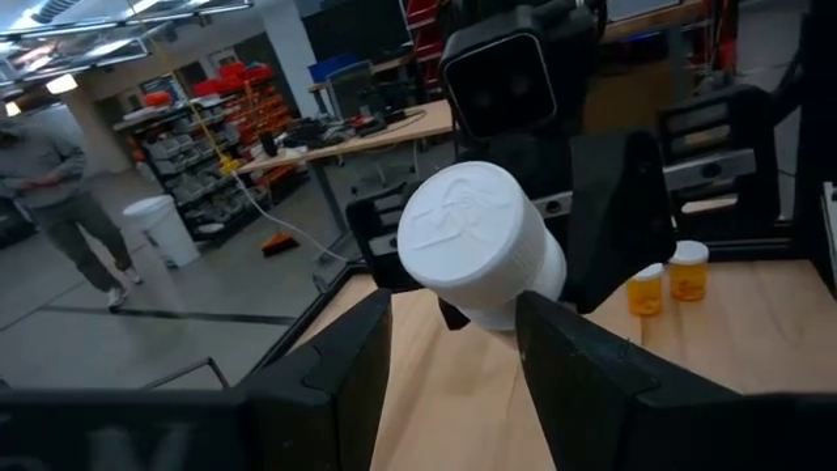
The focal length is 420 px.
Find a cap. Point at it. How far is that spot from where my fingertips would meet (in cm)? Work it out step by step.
Where the fingertips would meet: pixel (460, 313), depth ≈ 11.0 cm
Cap: pixel (466, 236), depth ≈ 9.8 cm
Ahead = object depth − fingertip depth = 9.8 − 11.0 = -1.2 cm
Right of the fingertips ≈ 0.0 cm
Down from the fingertips ≈ -2.0 cm
Total distance = √(ahead² + right² + down²) = √((-1.2)² + 0.0² + (-2.0)²) = 2.3 cm
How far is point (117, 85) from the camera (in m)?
4.98
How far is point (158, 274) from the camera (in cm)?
371.0
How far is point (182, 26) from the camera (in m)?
4.91
